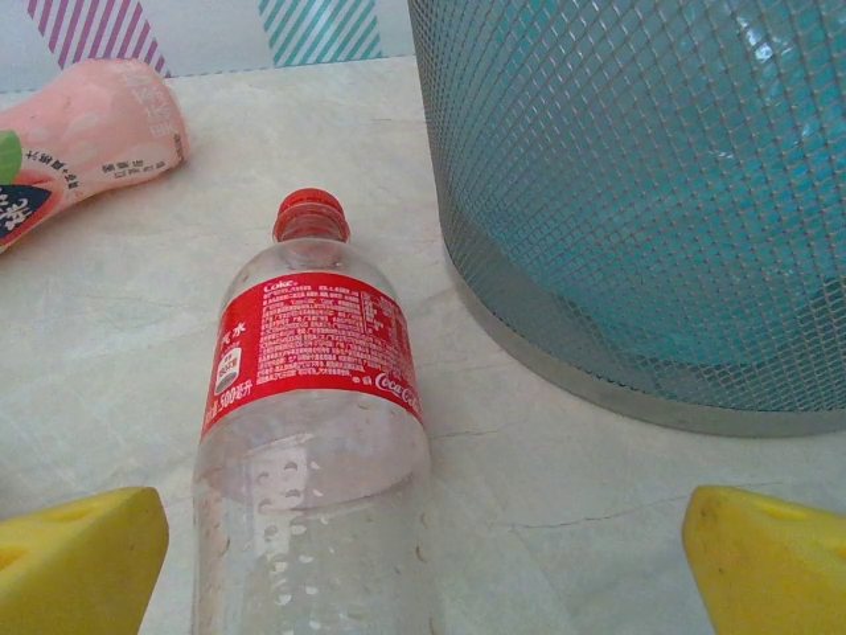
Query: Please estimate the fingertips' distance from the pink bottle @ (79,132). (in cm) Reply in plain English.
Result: The Euclidean distance from the gripper fingertips to the pink bottle @ (79,132) is 27.0 cm.
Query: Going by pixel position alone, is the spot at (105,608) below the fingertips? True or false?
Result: True.
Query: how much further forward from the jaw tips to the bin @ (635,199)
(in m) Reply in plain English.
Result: Depth-wise, along the approach, the bin @ (635,199) lies in front of the fingers by 0.059 m.
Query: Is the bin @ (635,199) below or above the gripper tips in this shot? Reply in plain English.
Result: In the shot, the bin @ (635,199) is above the gripper tips.
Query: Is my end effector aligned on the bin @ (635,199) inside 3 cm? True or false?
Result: false
